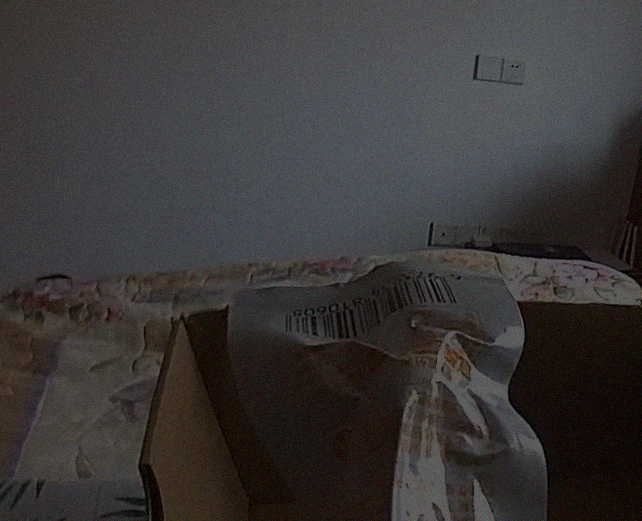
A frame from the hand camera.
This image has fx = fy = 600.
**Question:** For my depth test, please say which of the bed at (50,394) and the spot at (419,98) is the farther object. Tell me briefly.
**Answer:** My answer is the spot at (419,98).

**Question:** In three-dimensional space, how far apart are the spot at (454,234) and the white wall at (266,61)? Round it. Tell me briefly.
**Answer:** It's about 3 feet.

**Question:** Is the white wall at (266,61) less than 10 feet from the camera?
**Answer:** yes

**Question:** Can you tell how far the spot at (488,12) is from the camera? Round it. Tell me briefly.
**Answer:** Its depth is about 6 feet.

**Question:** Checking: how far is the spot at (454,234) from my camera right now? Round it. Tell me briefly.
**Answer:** It's about 7 feet away.

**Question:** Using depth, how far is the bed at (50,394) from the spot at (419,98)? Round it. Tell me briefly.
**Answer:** Looks like 5 feet.

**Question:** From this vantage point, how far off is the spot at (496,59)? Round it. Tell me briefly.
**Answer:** The spot at (496,59) sits about 6 feet away.

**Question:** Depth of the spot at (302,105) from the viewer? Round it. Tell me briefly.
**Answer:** 6 feet, roughly.

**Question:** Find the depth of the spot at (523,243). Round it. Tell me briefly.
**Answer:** Somewhere near 7 feet.

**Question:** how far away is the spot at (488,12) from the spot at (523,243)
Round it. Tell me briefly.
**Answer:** Close to 3 feet.

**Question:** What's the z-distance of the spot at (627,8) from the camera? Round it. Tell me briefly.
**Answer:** Depth: 6 feet.

